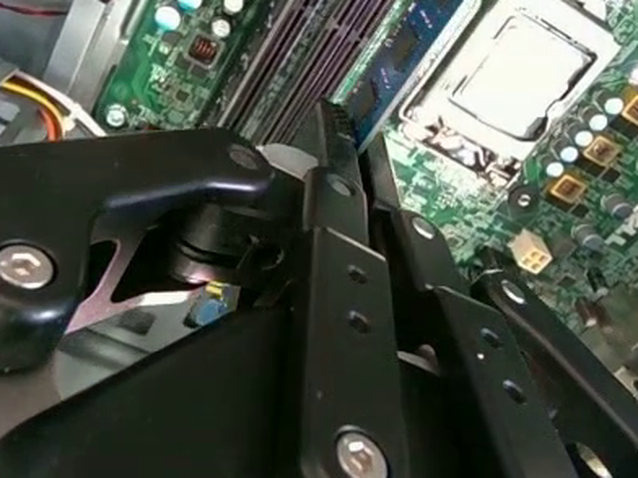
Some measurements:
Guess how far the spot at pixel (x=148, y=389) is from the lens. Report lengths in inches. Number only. 2.8
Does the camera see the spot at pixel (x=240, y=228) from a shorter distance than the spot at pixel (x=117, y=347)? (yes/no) Yes.
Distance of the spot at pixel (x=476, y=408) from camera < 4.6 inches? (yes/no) Yes.
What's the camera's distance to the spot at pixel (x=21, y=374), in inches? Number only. 2.9
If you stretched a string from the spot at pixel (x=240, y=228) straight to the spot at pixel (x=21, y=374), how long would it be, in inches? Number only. 1.9
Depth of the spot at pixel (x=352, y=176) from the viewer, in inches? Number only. 5.4
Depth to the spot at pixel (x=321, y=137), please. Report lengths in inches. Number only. 5.8
